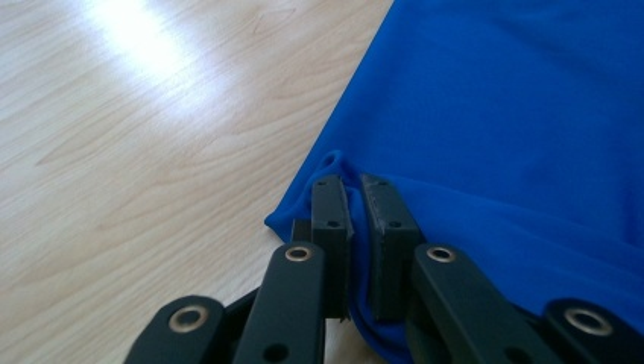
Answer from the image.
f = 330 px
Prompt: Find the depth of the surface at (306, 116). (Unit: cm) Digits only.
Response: 15.0

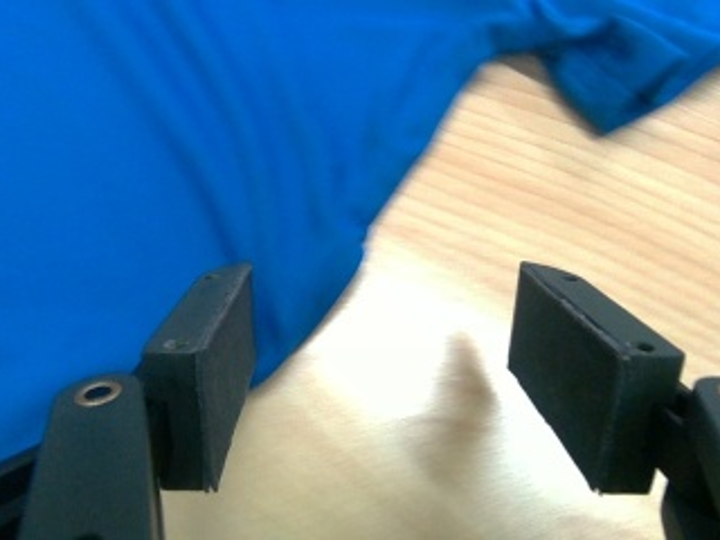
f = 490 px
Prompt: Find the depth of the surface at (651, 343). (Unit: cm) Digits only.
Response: 6.9

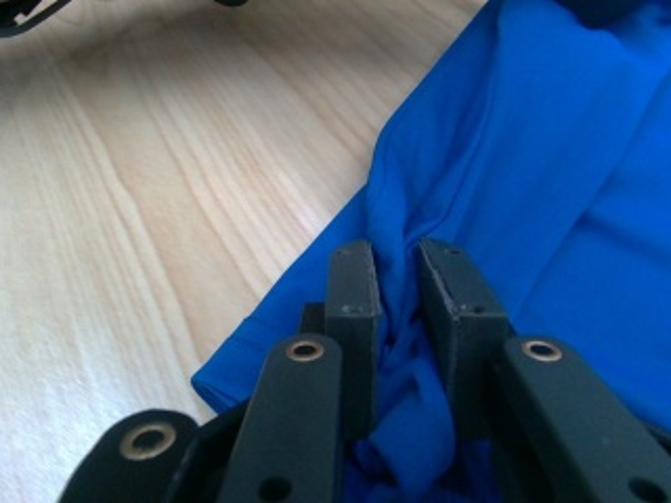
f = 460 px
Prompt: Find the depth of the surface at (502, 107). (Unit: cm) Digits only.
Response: 12.8

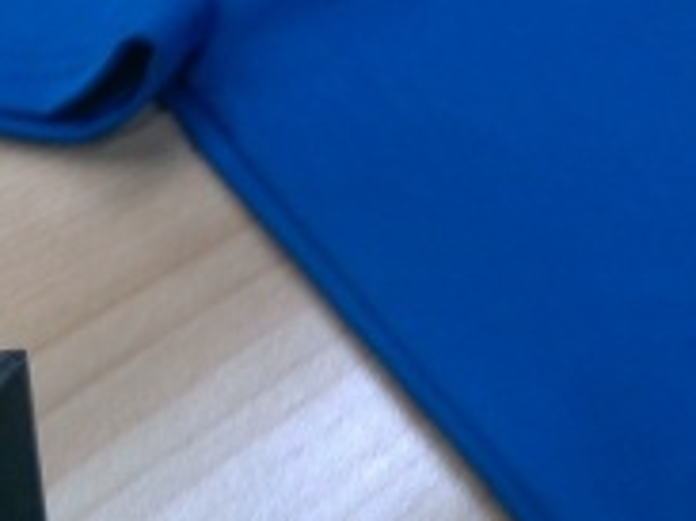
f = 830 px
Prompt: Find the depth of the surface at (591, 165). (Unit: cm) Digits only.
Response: 17.4

